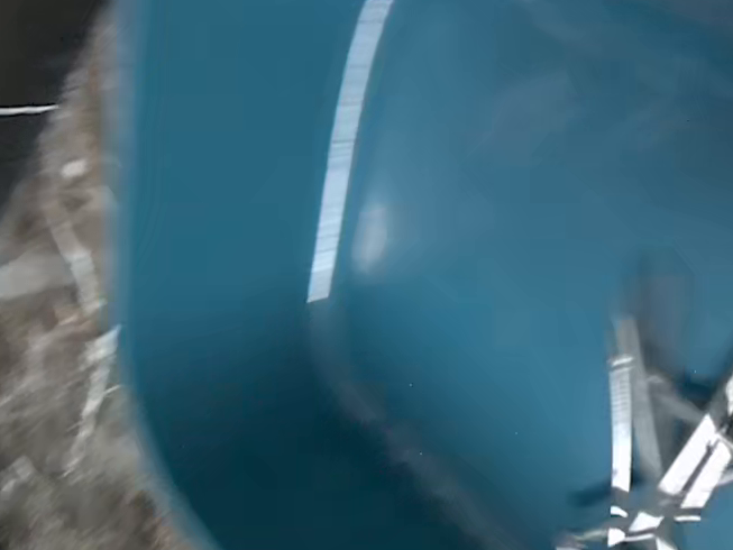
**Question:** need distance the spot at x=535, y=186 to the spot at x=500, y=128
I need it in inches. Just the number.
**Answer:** 0.7

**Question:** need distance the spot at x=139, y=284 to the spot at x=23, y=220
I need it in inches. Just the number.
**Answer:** 11.0

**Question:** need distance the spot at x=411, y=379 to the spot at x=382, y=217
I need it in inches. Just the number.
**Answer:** 1.8

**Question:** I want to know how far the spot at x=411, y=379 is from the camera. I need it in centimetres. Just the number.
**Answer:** 23.3

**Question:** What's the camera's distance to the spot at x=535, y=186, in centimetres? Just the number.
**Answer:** 18.7

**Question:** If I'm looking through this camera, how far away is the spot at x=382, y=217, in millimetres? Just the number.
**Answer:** 233

